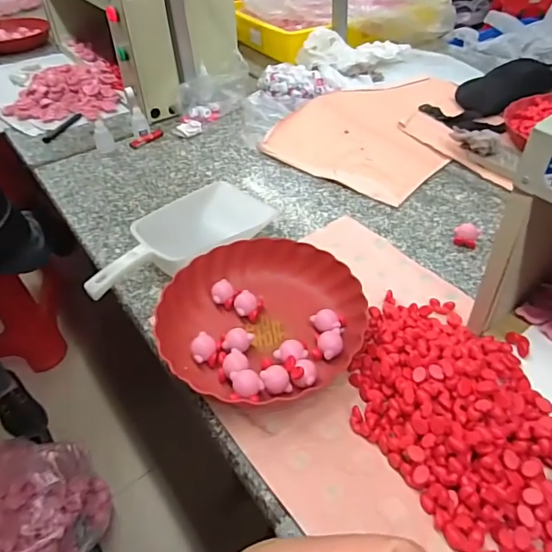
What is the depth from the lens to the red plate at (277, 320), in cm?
56.8
